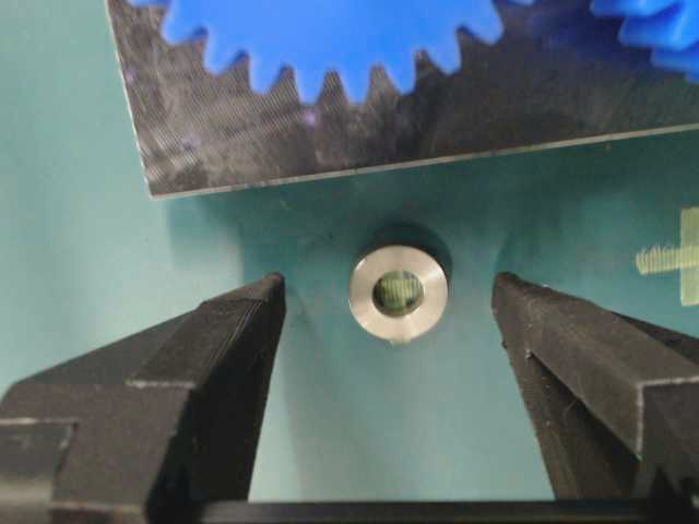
The breadth of the small silver metal washer is about 2.3 centimetres.
